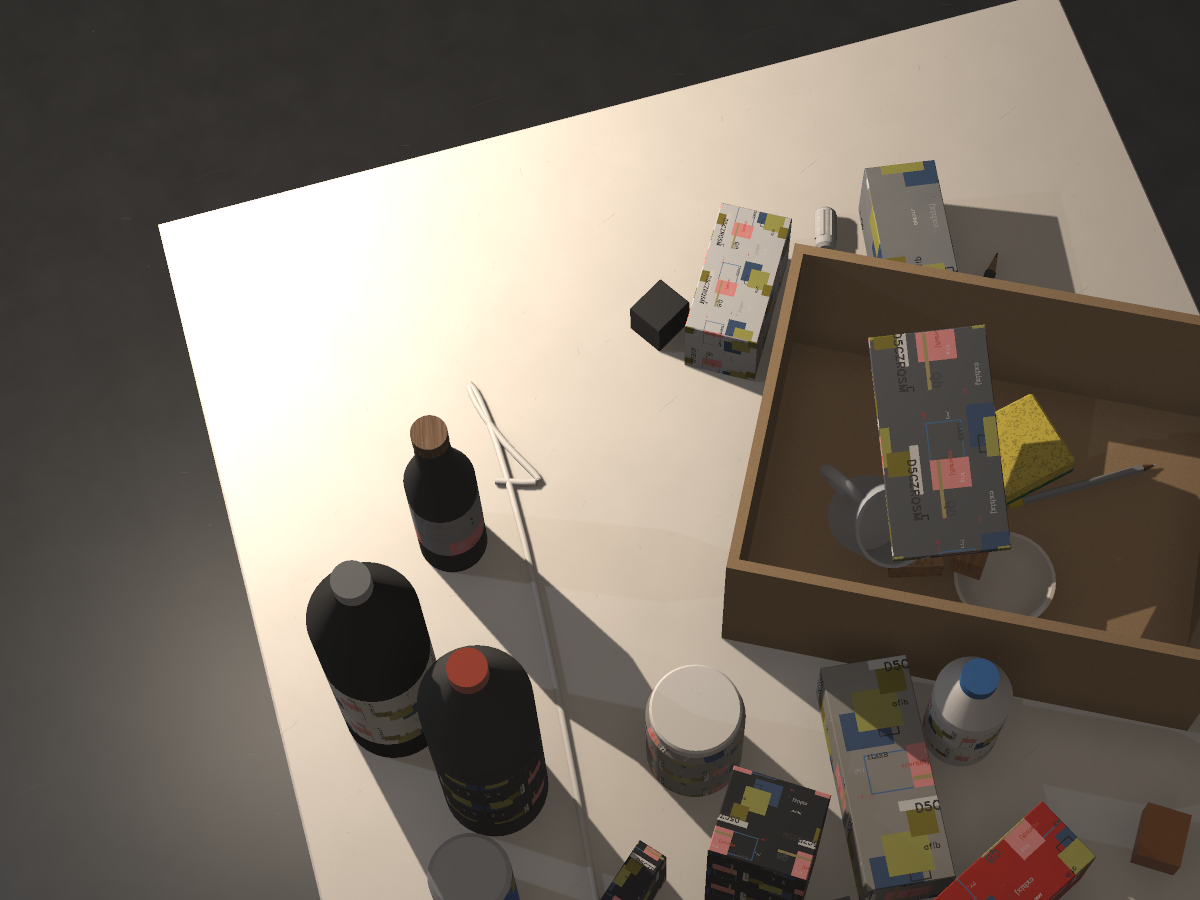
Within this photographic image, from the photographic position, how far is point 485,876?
1.777 meters

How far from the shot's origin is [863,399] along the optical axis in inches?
81.27

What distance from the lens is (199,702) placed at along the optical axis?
2.700m

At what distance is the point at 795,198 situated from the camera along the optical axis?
215.4cm

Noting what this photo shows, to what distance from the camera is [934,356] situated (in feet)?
6.154

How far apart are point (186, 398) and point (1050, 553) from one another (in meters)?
1.262

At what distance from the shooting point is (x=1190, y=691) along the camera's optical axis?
184.8 centimetres

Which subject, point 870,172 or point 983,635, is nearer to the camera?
point 983,635

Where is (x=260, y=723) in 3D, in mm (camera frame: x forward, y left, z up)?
(2688, 398, -320)

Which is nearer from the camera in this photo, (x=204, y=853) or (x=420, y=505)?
(x=420, y=505)

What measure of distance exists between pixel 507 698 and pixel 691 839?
0.300 meters

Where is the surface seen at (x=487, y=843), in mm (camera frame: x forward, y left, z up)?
(1787, 88, -306)

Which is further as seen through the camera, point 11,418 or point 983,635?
point 11,418

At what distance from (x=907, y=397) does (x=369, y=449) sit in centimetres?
49.6

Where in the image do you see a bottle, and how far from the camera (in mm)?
(372, 653), 1722 mm

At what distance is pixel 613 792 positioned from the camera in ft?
6.319

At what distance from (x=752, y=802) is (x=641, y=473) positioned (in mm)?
416

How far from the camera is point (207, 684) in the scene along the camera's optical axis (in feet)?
8.887
